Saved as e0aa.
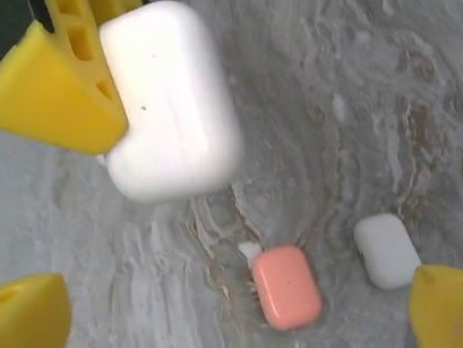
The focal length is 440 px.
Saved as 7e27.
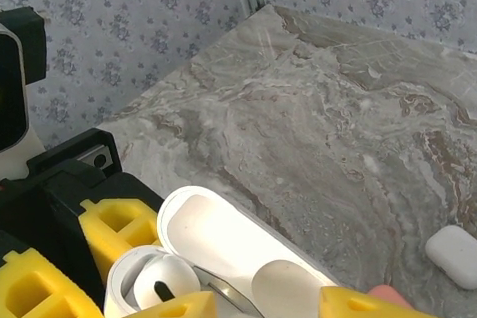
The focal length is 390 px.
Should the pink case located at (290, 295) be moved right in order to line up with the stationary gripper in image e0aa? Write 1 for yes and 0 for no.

0

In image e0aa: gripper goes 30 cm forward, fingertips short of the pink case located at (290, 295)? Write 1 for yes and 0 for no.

0

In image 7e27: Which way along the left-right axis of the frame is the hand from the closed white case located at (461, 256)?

left

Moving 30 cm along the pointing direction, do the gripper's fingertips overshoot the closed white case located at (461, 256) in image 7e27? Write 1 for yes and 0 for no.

1

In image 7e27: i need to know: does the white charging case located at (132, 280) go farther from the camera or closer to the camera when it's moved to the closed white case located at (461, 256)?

farther

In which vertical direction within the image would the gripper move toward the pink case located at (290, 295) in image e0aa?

down

